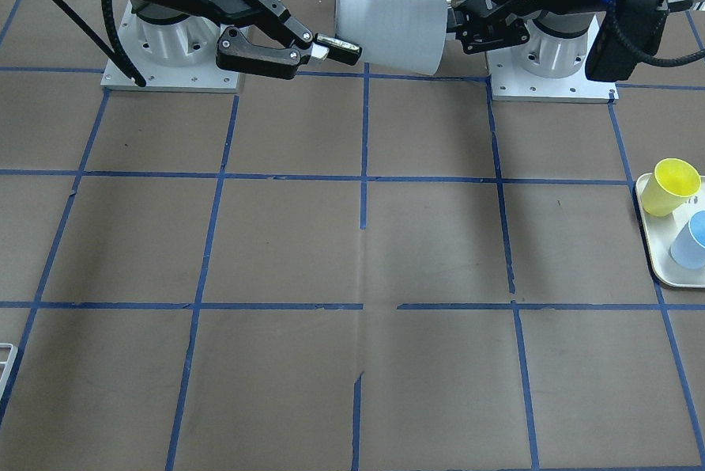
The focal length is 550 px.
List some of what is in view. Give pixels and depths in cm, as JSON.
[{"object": "yellow plastic cup", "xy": [672, 183], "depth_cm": 94.5}]
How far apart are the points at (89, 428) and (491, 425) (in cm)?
55.0
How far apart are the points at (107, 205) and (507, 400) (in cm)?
71.6
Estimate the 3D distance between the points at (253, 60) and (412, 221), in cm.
56.0
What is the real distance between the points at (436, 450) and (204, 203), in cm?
54.6
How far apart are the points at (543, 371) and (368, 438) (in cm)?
27.2
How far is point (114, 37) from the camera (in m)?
1.101
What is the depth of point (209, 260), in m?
0.878
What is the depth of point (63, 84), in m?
1.043
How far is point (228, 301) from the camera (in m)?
0.844
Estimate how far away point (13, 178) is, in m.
0.940
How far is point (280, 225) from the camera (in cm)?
91.6
